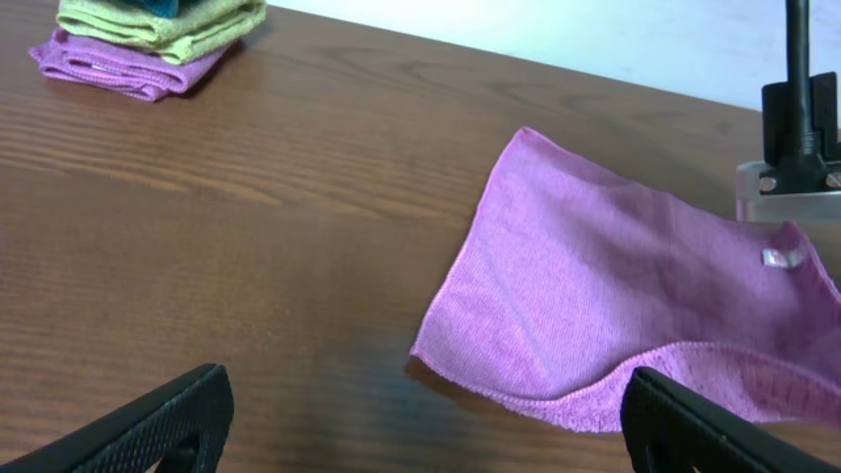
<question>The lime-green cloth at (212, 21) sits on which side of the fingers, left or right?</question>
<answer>Left.</answer>
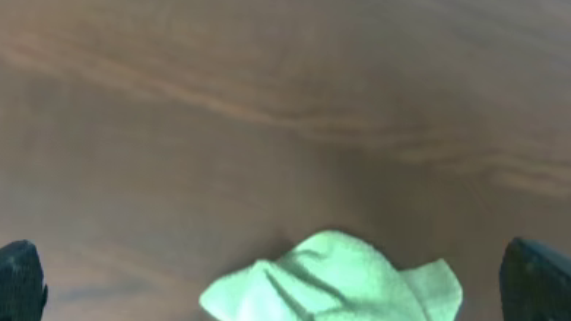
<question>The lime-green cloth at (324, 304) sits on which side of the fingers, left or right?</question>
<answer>Right.</answer>
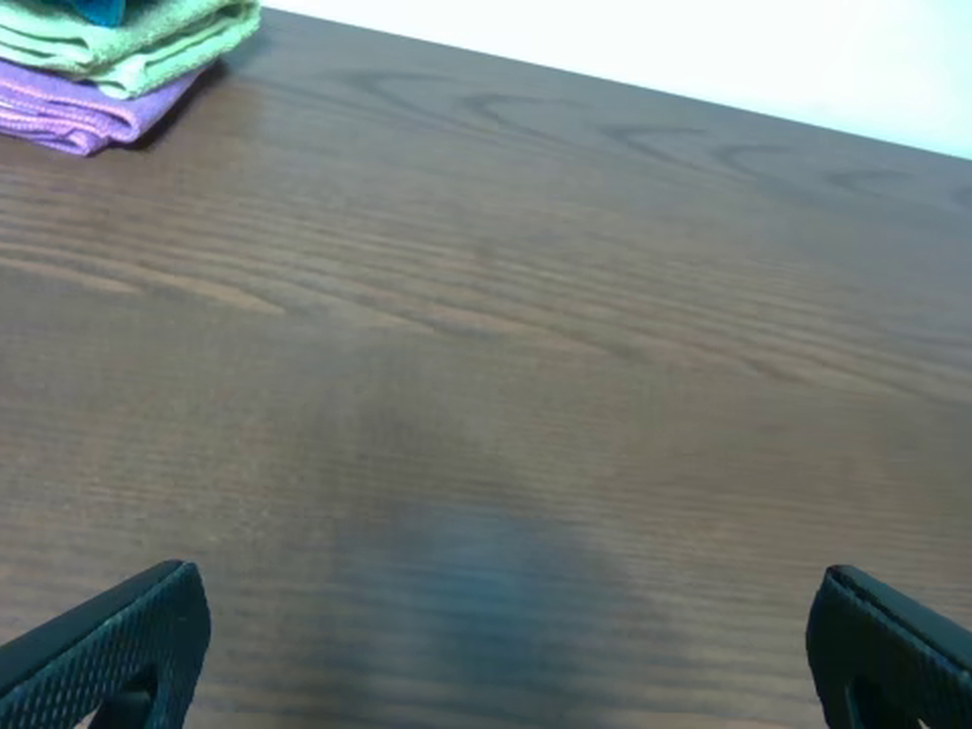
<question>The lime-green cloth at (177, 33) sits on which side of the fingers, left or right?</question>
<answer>Left.</answer>
